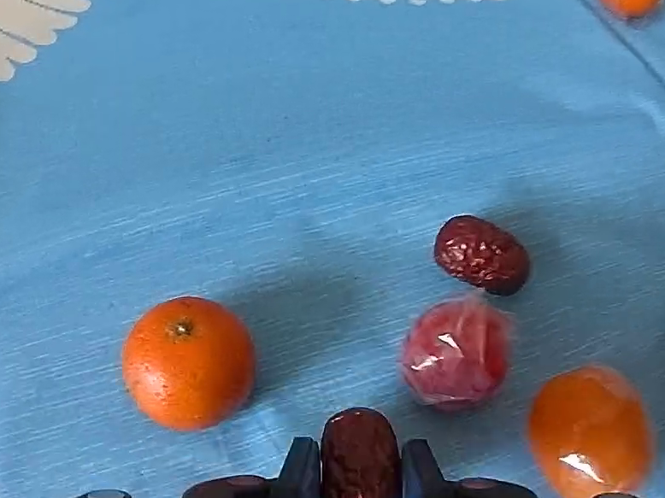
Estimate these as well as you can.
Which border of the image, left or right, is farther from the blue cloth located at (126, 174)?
right
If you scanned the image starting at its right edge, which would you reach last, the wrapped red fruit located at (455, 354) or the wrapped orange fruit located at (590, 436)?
the wrapped red fruit
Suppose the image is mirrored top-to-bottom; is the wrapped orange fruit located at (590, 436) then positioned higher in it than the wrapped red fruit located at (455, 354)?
yes
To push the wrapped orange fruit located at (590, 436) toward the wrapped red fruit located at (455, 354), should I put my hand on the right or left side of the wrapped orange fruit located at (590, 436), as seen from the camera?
right
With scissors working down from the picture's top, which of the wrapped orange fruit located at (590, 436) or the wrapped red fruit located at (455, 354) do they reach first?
the wrapped red fruit
